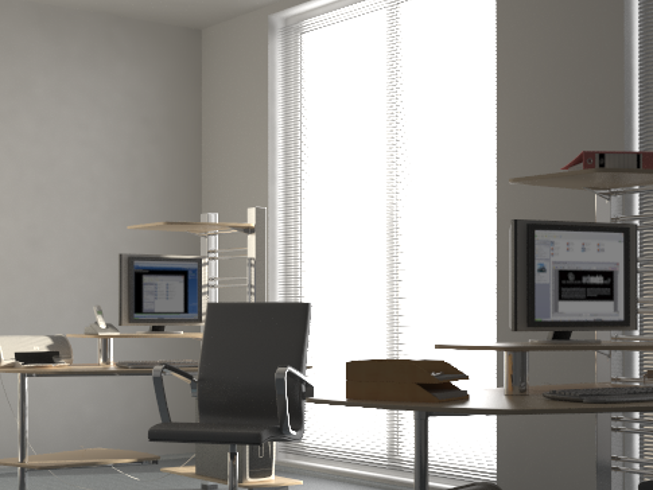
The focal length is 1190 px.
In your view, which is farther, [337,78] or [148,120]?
[148,120]

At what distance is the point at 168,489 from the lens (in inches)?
263

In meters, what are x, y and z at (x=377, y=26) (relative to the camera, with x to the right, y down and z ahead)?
(0.30, -1.30, 7.24)

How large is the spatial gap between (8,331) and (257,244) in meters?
2.03

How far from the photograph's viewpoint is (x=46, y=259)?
7618 mm

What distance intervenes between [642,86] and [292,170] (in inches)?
110

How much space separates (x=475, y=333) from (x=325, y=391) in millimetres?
1223

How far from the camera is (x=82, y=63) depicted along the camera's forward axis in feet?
25.8

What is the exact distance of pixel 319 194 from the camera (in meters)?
7.63

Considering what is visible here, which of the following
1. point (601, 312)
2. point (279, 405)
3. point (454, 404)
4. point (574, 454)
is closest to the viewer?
point (454, 404)

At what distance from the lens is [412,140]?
22.8ft

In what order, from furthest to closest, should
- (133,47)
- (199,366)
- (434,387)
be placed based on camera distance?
(133,47), (199,366), (434,387)

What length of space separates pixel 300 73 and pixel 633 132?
2.66 meters

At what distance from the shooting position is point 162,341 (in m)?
8.11

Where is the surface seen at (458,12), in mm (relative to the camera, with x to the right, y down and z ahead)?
(711, -1252, 6574)

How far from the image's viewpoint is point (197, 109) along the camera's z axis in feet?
27.5

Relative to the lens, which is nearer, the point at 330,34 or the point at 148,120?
the point at 330,34

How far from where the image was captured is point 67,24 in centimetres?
780

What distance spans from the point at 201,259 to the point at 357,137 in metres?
1.34

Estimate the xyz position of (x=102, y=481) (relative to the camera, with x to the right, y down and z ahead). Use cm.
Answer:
(-133, 141, 700)

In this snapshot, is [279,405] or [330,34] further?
[330,34]

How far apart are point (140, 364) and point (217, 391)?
2.31 feet

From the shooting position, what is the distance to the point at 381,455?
692 centimetres
